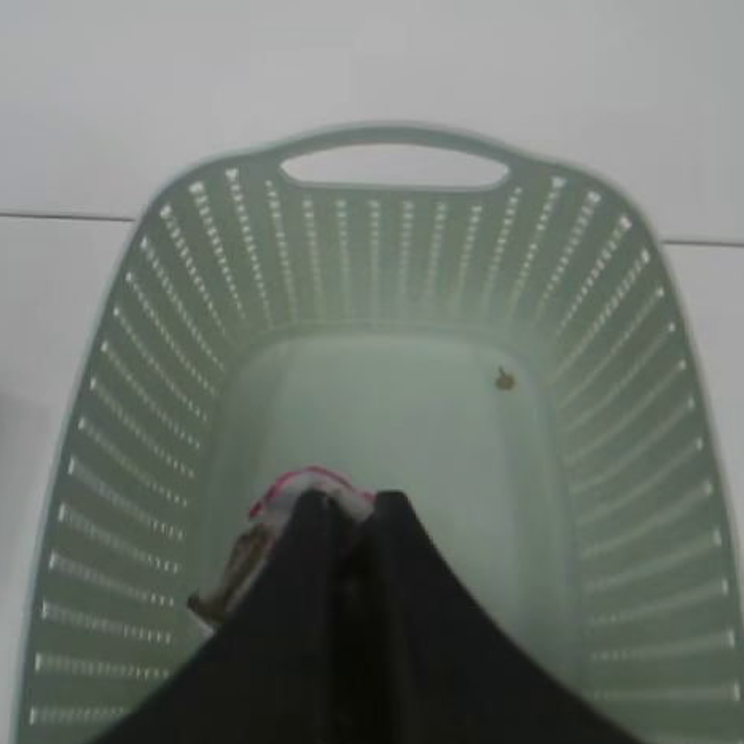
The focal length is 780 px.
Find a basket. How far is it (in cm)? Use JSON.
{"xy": [144, 321], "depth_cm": 22.7}
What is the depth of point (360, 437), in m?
0.285
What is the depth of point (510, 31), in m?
0.372
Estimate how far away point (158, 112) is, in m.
0.356
